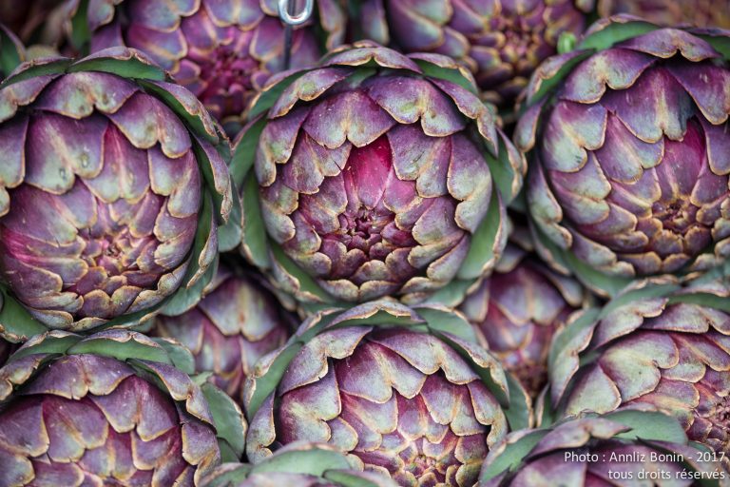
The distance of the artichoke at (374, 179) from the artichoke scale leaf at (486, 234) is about 2.2 inches.
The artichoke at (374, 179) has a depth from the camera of 16.8 inches.
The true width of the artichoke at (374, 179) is 4.1 inches.
